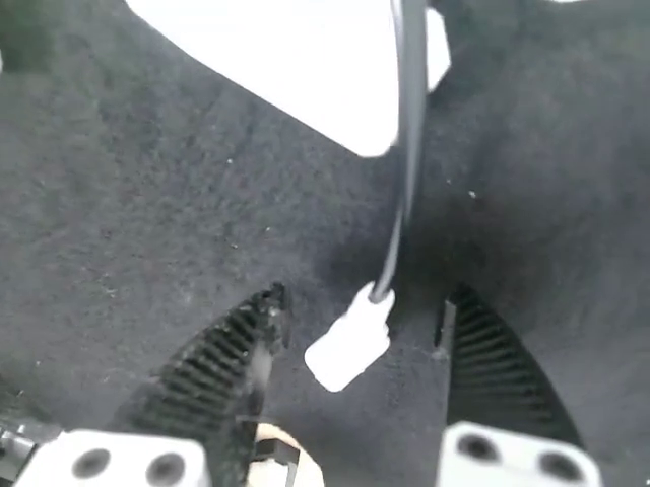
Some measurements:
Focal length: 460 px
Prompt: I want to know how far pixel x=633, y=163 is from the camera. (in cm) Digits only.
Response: 10.3

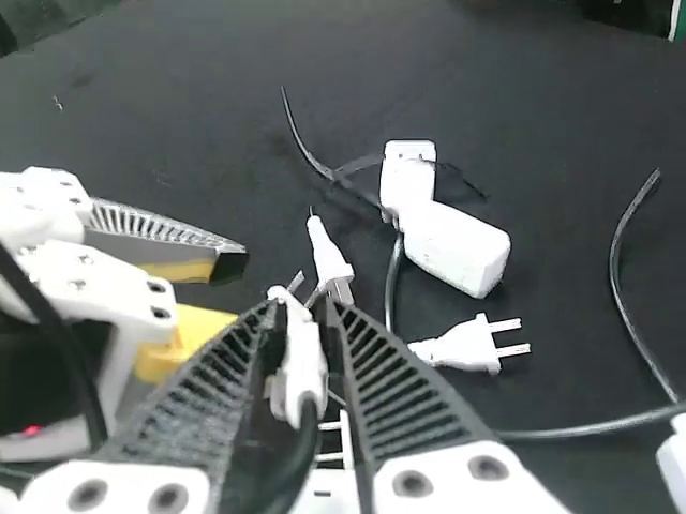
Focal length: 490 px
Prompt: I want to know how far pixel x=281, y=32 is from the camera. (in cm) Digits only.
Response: 45.1

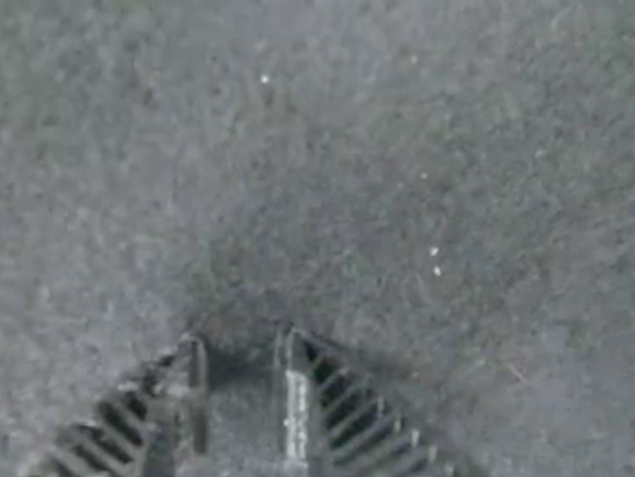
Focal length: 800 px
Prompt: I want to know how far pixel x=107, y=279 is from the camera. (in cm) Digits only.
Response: 11.6

